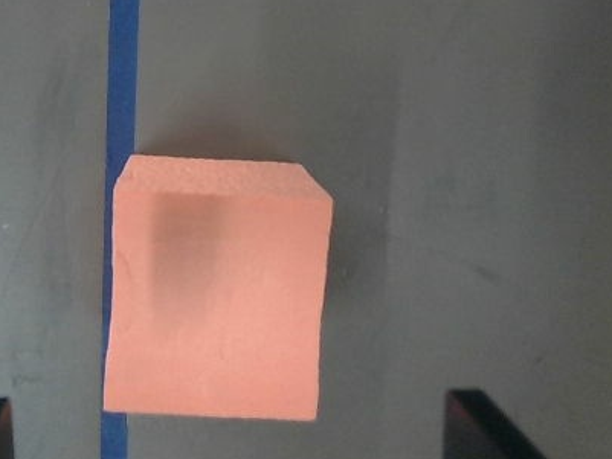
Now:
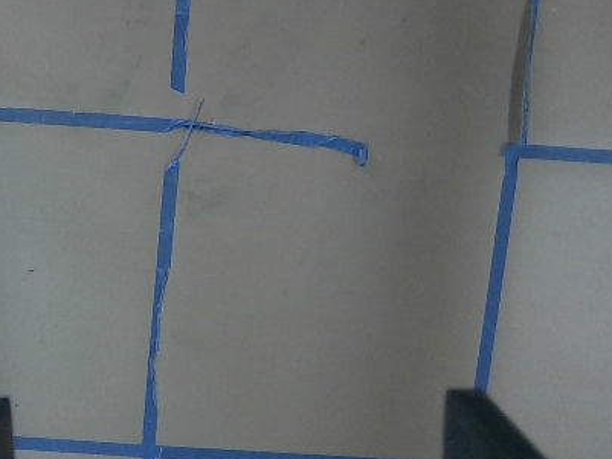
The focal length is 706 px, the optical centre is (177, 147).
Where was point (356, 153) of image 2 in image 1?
out of view
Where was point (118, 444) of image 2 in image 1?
out of view
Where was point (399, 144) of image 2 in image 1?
out of view
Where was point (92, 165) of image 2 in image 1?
out of view
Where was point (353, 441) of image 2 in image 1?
out of view
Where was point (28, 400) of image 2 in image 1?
out of view
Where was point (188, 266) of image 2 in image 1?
out of view
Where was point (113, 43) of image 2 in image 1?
out of view
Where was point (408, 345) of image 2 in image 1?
out of view
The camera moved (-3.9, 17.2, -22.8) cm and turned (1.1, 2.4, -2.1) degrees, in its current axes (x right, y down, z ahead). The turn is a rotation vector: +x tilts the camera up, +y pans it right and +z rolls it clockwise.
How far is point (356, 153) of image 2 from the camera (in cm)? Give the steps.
In image 1: out of view, so can't triangulate
Depth ≈ 49.5 cm
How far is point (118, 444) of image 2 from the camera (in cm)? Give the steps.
In image 1: out of view, so can't triangulate
Depth ≈ 51.9 cm
